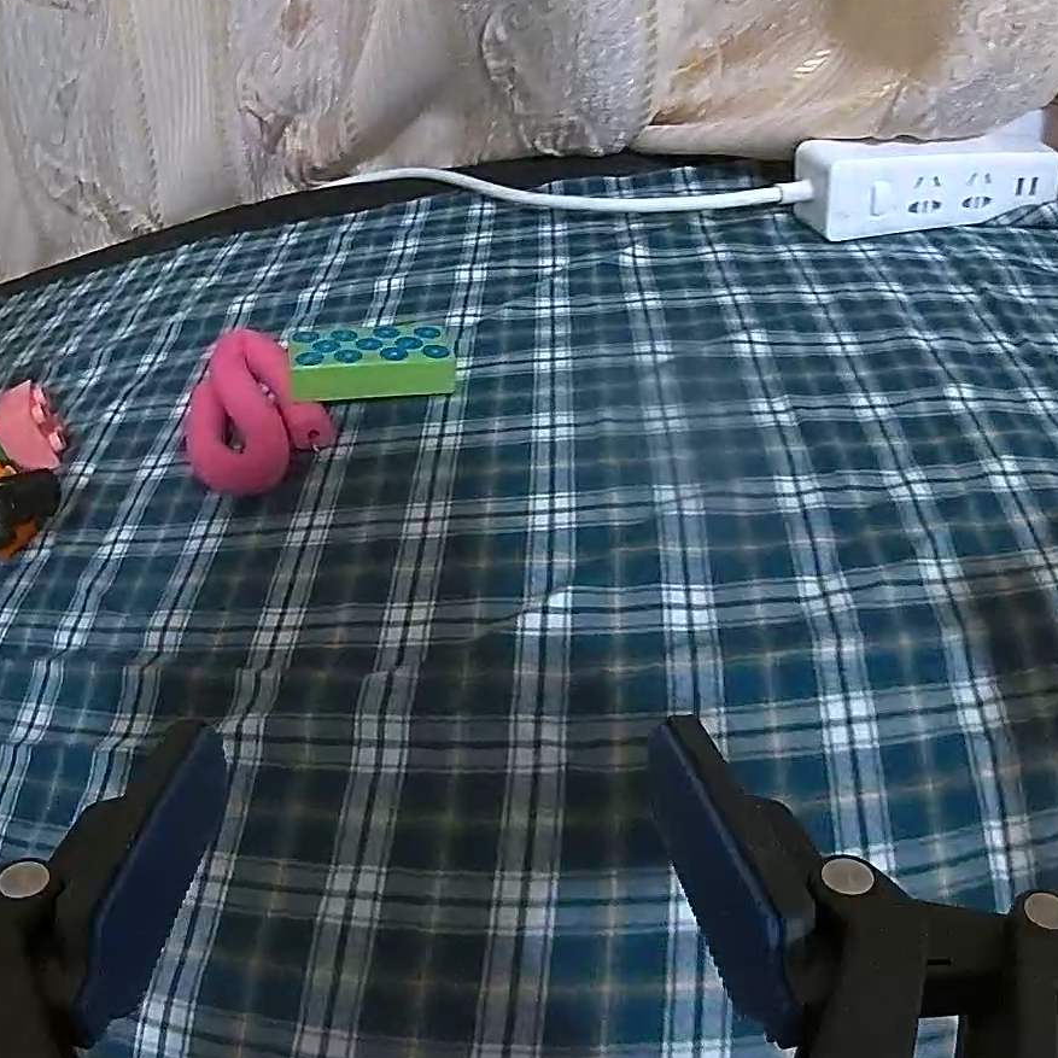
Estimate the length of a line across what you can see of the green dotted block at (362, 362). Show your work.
Actual size ≈ 5.8 cm
Edges: (290, 367), (453, 357)
Size in the image = √((453 - 290)² + (367 - 357)²) = 163 px
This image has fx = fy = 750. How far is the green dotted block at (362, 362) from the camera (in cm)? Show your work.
Distance = focal length · actual size / size in the image = 750 · 5.8 / 163 = 26.7 cm
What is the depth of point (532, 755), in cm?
16.9
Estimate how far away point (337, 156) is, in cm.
41.4
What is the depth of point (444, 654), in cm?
19.4
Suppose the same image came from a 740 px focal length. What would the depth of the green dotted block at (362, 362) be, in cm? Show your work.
Distance = focal length · actual size / size in the image = 740 · 5.8 / 163 = 26.3 cm
